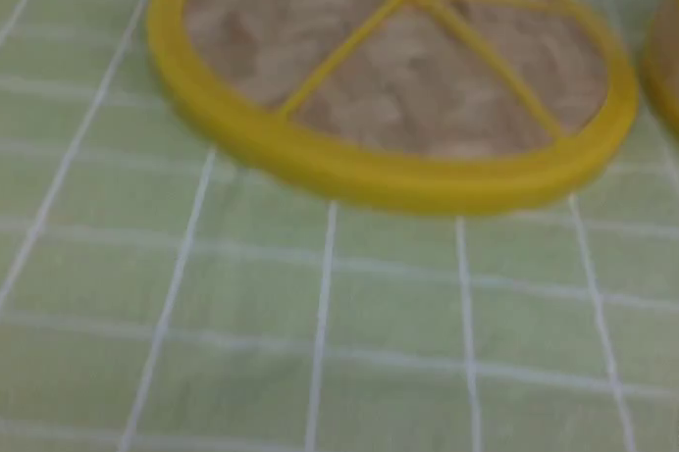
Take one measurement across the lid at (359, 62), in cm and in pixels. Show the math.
Real size ≈ 20.9 cm
Edges: (149, 18), (632, 119)
Apparent size = sqrt((632 - 149)^2 + (119 - 18)^2) = 493 px
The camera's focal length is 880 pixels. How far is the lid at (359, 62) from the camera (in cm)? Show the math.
Distance from the camera = focal length * real size / apparent size = 880 * 20.9 / 493 = 37.3 cm
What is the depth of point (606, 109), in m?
0.381
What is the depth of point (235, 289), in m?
0.286
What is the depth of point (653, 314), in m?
0.313
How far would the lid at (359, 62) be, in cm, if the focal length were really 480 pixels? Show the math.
Distance from the camera = focal length * real size / apparent size = 480 * 20.9 / 493 = 20.3 cm
